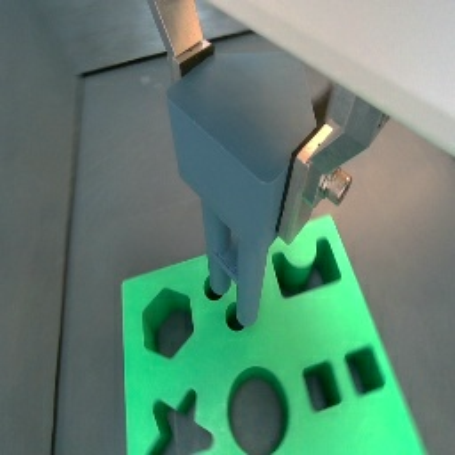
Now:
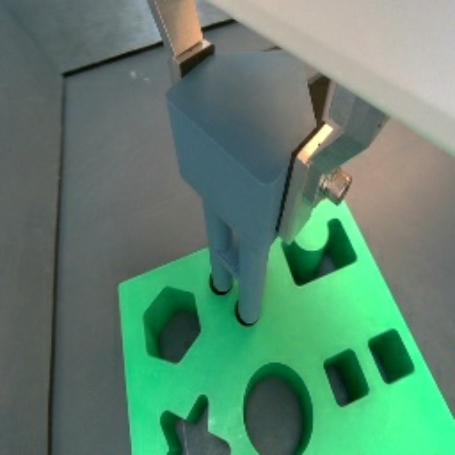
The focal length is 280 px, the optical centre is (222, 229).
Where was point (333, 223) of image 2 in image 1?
[321, 241]
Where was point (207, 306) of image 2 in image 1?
[200, 309]
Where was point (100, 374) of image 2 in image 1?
[102, 361]
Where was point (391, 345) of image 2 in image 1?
[365, 360]
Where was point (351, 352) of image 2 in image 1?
[329, 363]
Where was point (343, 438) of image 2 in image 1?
[315, 439]
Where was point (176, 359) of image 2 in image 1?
[170, 355]
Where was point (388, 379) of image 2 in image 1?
[362, 391]
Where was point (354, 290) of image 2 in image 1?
[336, 307]
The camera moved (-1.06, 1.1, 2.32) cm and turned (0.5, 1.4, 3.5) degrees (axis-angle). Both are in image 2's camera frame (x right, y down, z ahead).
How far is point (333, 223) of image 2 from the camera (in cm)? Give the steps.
Match in image 1: (321, 241)
Lens distortion: small
Without the rotation = (321, 241) rotated by (-0.5, -1.4, -3.5) degrees = (314, 238)
Disparity in x = 314 − 333 = -19 px
Pixels from centre = 314 − 222 = 92 px
Depth = (focal length × move right − pixels from centre × move ahead) / disparity = (280 × (-1.06) − 92 × 2.32) / (-19) = (-296.8 − 213.44) / (-19) = -510.24 / (-19) = 26.9 cm
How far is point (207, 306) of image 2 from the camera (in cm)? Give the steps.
Match in image 1: (200, 309)
Lens distortion: small, but non-square pixels can throw off triangulation
Depth ≈ 24.7 cm
